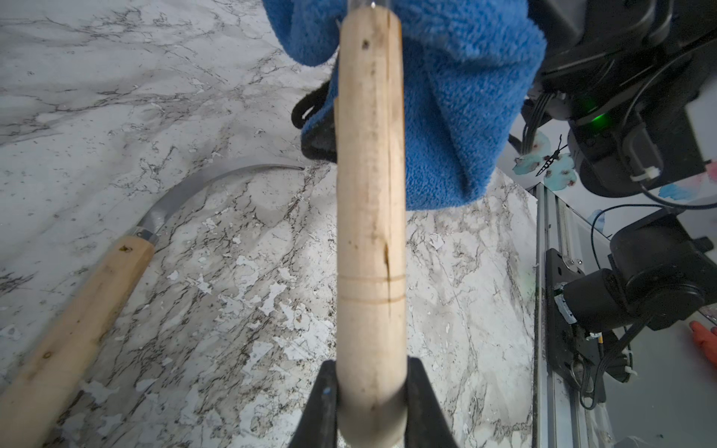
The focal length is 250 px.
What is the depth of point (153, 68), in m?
0.28
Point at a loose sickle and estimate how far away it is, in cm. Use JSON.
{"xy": [77, 302], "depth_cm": 13.9}
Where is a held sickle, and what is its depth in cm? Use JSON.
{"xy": [371, 194], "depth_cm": 6.6}
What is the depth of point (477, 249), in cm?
33.9
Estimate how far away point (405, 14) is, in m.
0.08
